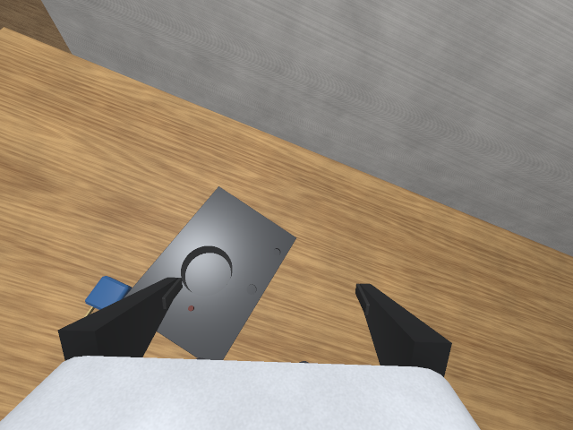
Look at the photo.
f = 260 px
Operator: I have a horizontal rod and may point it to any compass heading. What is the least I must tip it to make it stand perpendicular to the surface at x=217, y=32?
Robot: 0°.
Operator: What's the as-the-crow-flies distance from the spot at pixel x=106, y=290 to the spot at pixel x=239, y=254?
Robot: 140 mm.
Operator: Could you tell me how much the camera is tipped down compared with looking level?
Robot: 66°.
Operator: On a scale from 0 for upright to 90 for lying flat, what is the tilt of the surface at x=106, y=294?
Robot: 90°.
